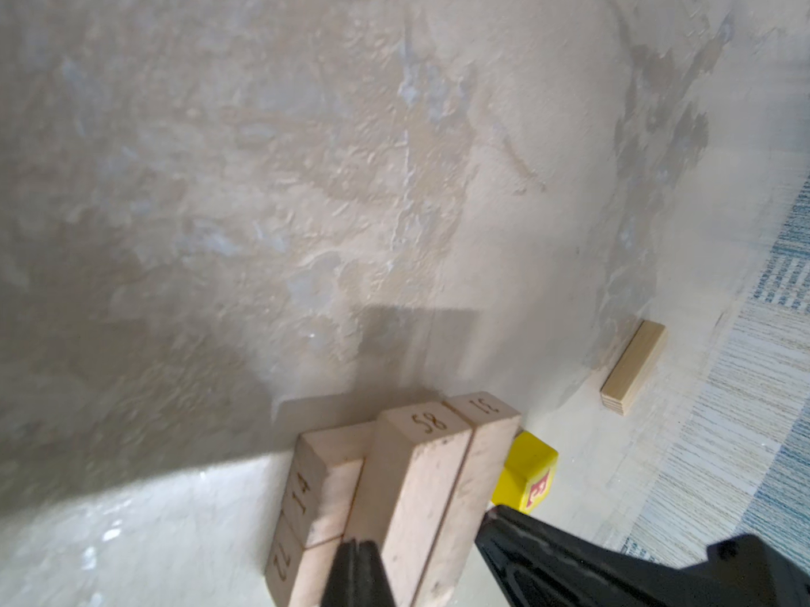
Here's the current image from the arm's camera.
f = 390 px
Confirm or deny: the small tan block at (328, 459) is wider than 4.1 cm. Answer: no
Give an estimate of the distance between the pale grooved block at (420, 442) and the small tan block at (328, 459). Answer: around 25 mm
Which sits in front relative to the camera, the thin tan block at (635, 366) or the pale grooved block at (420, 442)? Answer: the pale grooved block
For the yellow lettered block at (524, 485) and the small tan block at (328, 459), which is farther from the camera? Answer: the yellow lettered block
